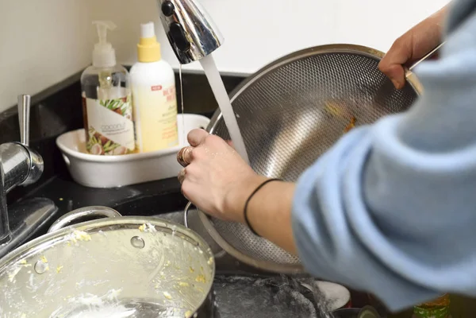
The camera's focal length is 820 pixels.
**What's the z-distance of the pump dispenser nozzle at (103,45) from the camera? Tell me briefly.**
Depth: 1.176 metres.

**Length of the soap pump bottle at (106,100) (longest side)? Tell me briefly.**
close to 0.195 metres

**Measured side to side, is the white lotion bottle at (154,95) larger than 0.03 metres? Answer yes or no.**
yes

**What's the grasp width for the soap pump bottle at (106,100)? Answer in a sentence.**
I'd put it at 0.070 metres.

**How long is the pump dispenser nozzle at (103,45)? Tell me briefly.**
Roughly 0.066 metres.

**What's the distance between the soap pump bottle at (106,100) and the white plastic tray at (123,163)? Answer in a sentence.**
It's about 0.094 metres.

